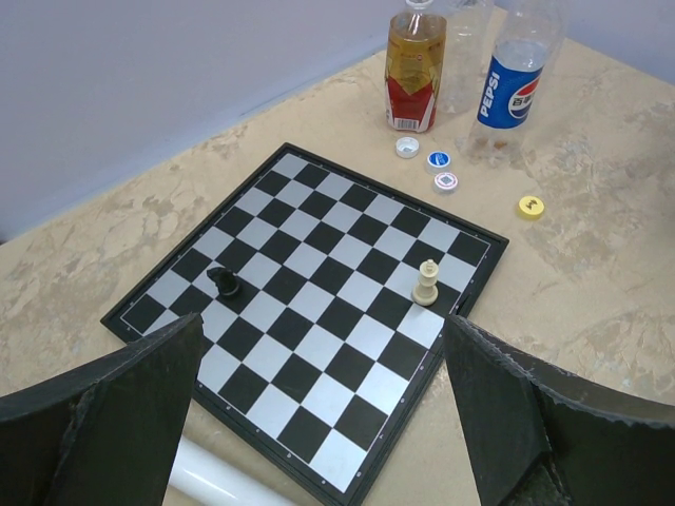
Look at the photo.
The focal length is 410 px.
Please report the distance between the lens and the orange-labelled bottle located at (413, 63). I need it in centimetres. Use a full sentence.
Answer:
The z-distance from the camera to the orange-labelled bottle located at (413, 63) is 49.8 centimetres.
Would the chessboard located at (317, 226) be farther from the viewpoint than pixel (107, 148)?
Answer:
no
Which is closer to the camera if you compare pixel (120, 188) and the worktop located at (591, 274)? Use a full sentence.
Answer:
Depth-wise, of pixel (120, 188) and the worktop located at (591, 274), the nearer is the worktop located at (591, 274).
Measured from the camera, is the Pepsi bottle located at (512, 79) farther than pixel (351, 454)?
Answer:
yes
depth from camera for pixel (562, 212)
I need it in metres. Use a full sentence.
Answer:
Pixel (562, 212) is at a depth of 0.489 metres.
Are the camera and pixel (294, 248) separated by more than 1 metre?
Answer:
no
